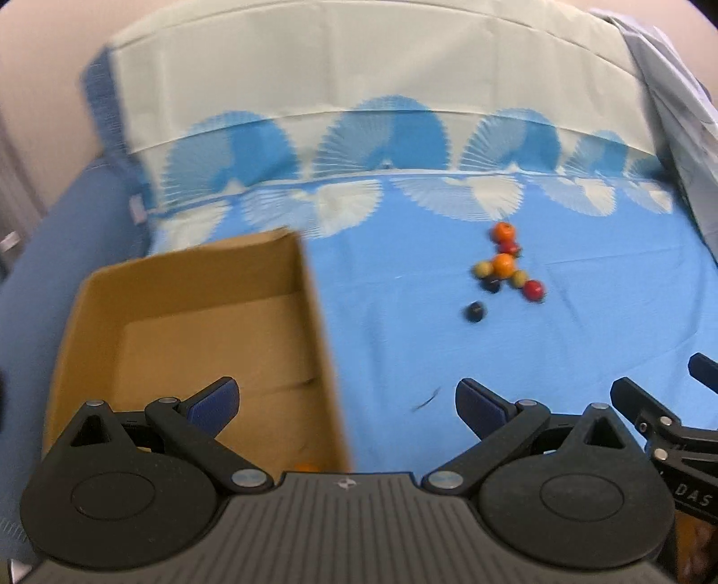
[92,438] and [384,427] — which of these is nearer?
[92,438]

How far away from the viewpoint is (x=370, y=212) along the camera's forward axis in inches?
21.79

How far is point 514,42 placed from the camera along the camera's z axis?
0.448 meters

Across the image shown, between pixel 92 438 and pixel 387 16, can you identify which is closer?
pixel 92 438

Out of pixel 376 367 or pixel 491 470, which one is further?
pixel 376 367

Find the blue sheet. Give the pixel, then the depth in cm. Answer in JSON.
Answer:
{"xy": [404, 342], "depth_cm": 40.5}

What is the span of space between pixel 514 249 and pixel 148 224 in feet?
2.137

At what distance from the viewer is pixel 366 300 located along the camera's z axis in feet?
1.467

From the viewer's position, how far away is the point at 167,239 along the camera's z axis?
0.551 meters

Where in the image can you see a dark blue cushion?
(41, 270)

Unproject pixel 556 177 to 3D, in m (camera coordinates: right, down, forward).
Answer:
(0.473, -0.282, 0.622)

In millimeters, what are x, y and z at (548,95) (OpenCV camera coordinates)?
(422, -437, 518)

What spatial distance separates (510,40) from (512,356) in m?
0.593

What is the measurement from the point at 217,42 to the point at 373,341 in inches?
21.31

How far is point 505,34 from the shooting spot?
43.9cm

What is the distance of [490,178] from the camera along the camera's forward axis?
61.4 centimetres

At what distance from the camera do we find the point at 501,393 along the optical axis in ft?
1.154

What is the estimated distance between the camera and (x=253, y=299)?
16.36 inches

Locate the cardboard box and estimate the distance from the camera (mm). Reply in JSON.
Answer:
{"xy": [193, 324], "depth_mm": 394}

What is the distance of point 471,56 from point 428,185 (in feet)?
0.917
